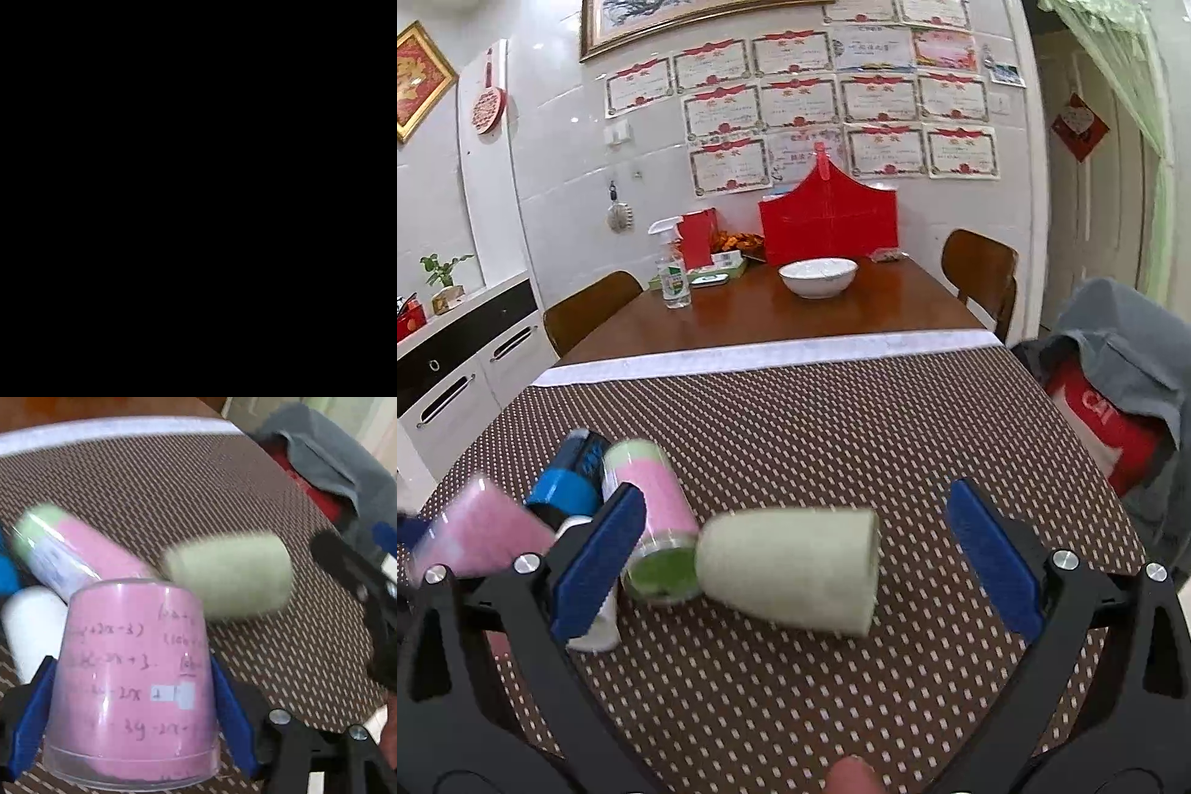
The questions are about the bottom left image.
Looking at this photo, is the spot at [266, 542] or the spot at [72, 566] farther from where the picture was taken?
=> The spot at [266, 542]
Looking at this photo, is the spot at [156, 783] or the spot at [346, 485] farther from where the picture was taken?
=> The spot at [346, 485]
Looking at this photo, is the spot at [175, 516] or the spot at [245, 752] farther from where the picture was taken?
=> The spot at [175, 516]
What depth would a depth sensor at the camera report for the spot at [28, 672]?
=> 6.1 inches
Give the 3D distance separating the spot at [266, 542] and the spot at [156, 783].
=> 8.6 inches
